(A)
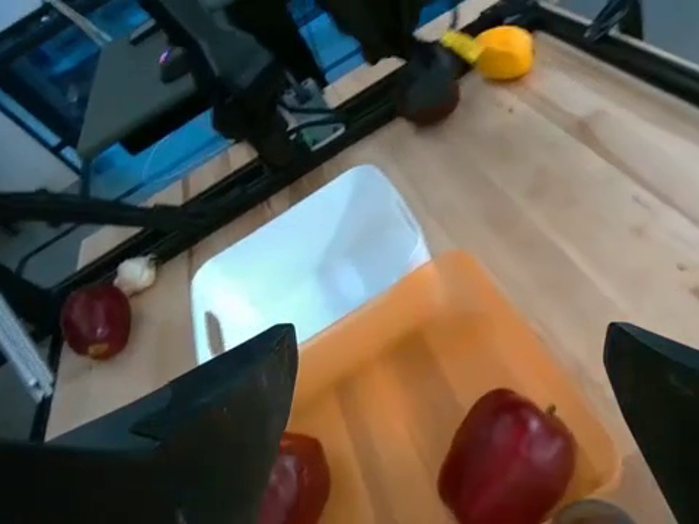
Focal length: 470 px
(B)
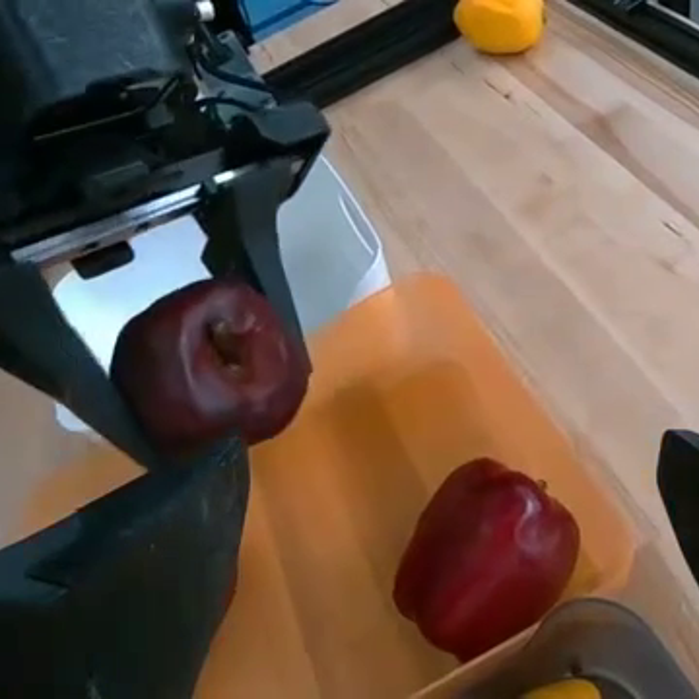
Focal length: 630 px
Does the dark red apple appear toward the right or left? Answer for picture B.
Left

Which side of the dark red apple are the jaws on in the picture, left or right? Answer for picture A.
Left

